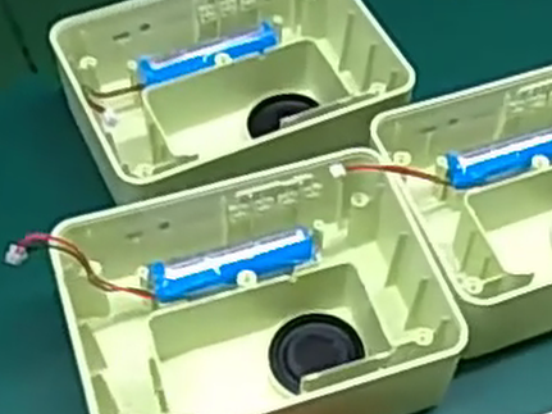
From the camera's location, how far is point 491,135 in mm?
468

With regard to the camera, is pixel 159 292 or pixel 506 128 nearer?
pixel 159 292

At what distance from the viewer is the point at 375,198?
1.425 ft

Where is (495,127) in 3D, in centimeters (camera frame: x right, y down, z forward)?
(10.2, -3.7, 46.8)

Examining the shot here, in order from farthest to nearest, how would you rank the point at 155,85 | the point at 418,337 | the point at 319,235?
the point at 155,85 > the point at 319,235 > the point at 418,337

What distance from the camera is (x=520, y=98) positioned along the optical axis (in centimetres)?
46.3

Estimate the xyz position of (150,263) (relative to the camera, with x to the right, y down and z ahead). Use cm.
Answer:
(-5.2, 2.3, 42.4)

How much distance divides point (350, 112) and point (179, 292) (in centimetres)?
11.1

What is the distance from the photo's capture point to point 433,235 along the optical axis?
45.2 centimetres

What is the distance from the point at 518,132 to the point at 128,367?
0.208m

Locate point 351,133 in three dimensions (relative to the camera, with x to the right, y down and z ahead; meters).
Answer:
(0.034, -0.033, 0.455)

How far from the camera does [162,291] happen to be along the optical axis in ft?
1.367

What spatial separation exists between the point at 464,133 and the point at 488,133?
0.041ft

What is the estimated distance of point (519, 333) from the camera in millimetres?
416

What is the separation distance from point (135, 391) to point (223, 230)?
0.076 m

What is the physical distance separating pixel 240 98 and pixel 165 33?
1.89 inches

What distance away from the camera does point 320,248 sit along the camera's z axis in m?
0.432

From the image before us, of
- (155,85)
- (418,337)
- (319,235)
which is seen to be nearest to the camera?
(418,337)

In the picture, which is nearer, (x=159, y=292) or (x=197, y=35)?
(x=159, y=292)

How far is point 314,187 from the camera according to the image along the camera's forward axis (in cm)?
43.2

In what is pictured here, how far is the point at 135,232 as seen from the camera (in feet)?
1.381

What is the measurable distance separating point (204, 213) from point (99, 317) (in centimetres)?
6.2

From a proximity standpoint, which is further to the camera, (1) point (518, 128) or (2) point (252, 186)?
(1) point (518, 128)
